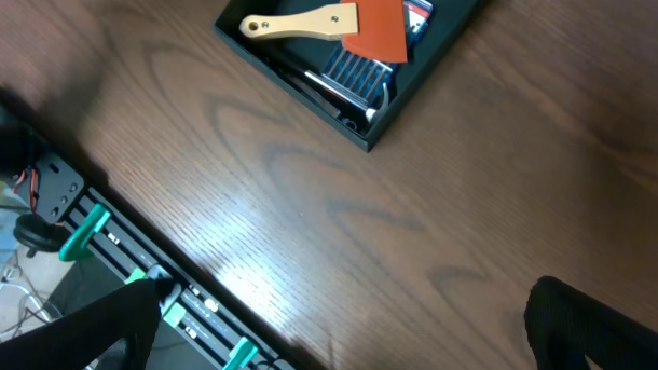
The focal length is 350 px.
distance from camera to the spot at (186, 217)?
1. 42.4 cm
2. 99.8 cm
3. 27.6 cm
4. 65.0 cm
1
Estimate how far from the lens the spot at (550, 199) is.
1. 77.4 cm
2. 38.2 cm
2
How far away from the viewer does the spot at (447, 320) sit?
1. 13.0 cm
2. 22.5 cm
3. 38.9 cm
3
